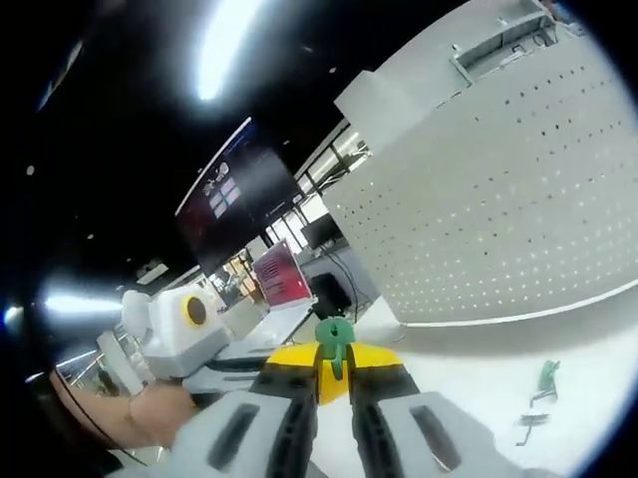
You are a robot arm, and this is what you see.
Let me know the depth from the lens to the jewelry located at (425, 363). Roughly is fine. Not in frame.
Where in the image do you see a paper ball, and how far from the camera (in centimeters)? Not in this picture.
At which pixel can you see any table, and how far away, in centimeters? (469, 373), 24 cm
